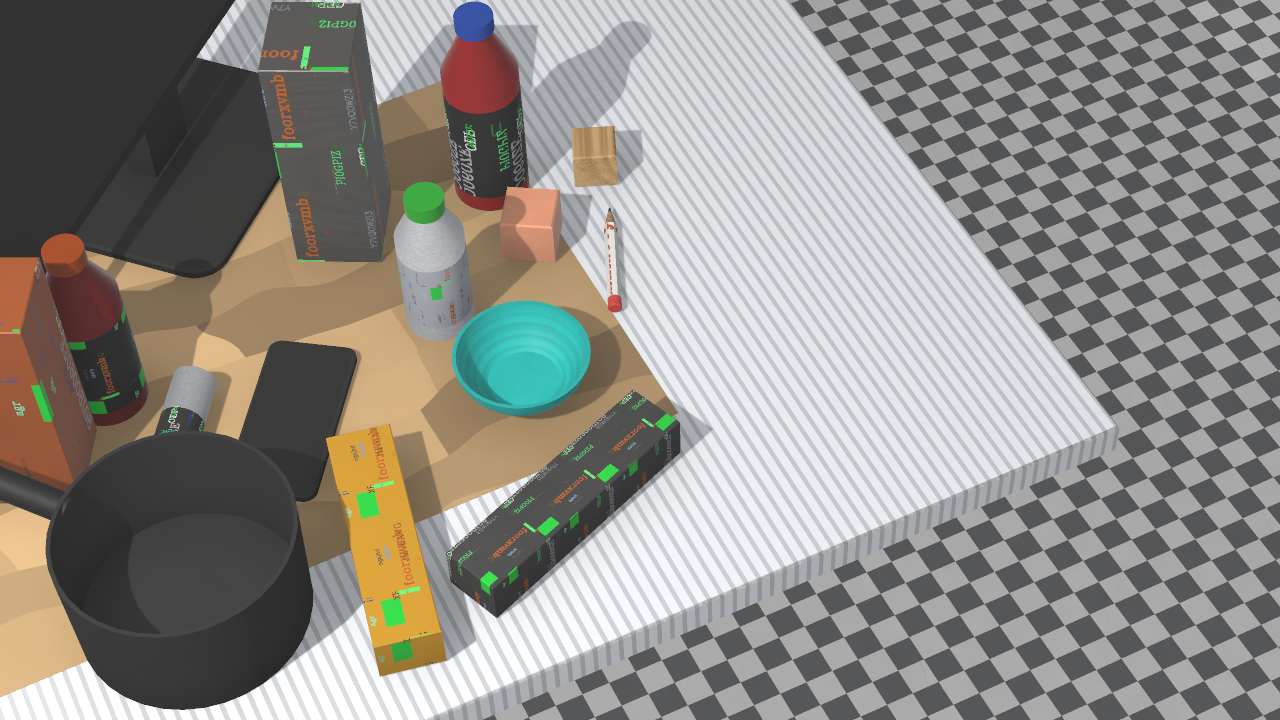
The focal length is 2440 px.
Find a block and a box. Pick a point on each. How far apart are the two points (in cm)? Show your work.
Block: at (531, 224), depth ≈ 188.0 cm
Box: at (386, 551), depth ≈ 169.5 cm
Difference in the image plane ≈ 25.5 cm
Depth difference = 188.0 - 169.5 = 18.5 cm
Total distance = sqrt(difference in the image plane^2 + depth difference^2) = sqrt(25.5^2 + 18.5^2) = 31.5 cm
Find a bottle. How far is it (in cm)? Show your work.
Location: (483, 111)
Edges: (445, 110), (521, 102)
Size in the image = sqrt((521 - 445)^2 + (110 - 102)^2) = 76 px
Physical size ≈ 5.8 cm
Distance from the camera = focal length * physical size / size in the image = 2440 * 5.8 / 76 = 186.2 cm
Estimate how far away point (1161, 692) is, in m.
2.688
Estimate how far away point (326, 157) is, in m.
1.824
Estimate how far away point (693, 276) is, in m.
1.897
